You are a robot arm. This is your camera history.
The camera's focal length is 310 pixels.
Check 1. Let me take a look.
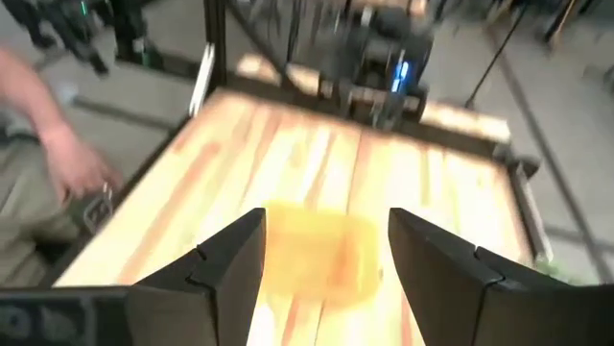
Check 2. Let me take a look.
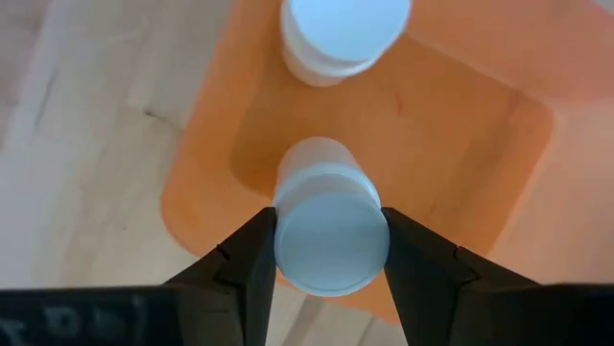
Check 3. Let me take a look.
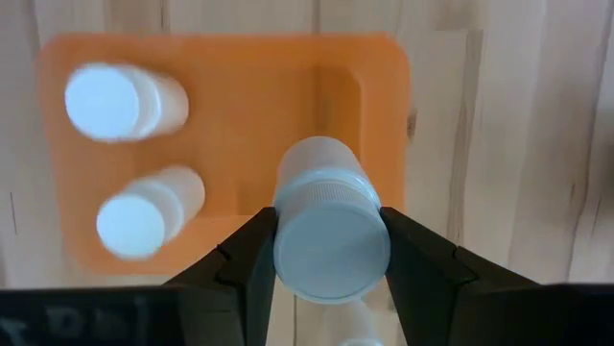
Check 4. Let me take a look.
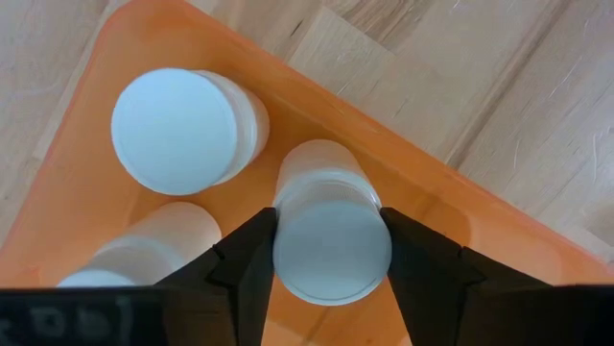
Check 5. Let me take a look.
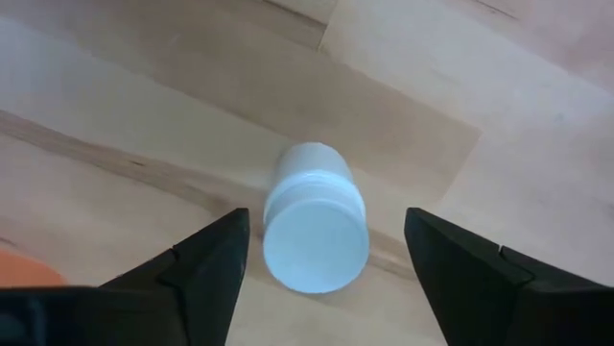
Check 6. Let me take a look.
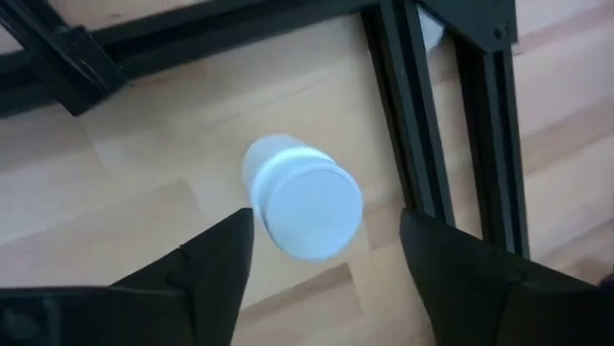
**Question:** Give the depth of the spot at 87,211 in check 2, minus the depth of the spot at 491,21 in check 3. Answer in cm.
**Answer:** -5.4 cm

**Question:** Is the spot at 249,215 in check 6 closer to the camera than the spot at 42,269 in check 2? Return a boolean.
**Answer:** true

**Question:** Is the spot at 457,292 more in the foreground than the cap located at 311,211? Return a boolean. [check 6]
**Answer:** true

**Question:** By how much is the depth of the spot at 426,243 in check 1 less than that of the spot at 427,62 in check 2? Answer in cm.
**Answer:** 8.4 cm

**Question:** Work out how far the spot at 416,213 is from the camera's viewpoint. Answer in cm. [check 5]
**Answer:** 9.9 cm

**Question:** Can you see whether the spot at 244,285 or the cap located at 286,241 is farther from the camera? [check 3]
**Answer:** the cap located at 286,241

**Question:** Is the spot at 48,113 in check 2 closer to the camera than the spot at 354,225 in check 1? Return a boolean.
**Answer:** true

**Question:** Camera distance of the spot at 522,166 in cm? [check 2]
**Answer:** 17.8 cm

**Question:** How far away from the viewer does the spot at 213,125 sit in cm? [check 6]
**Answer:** 15.8 cm

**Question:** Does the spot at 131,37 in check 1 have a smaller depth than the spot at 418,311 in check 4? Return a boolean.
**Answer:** false

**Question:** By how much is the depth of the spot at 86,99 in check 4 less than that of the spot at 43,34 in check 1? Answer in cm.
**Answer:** 47.8 cm

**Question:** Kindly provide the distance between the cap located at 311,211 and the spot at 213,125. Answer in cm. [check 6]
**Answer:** 7.9 cm

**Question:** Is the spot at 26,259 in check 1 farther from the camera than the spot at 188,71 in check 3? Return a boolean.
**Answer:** true

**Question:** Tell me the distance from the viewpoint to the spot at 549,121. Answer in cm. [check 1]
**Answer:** 244.1 cm

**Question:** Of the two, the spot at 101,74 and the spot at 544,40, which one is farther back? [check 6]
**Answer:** the spot at 544,40

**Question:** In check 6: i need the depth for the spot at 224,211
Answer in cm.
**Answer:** 16.9 cm

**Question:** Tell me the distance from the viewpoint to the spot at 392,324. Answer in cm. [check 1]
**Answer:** 45.1 cm

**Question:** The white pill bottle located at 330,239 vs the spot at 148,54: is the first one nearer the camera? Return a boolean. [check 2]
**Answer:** true

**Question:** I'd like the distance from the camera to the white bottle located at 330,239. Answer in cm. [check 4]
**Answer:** 9.1 cm

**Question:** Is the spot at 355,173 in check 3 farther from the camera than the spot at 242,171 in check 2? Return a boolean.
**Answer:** false

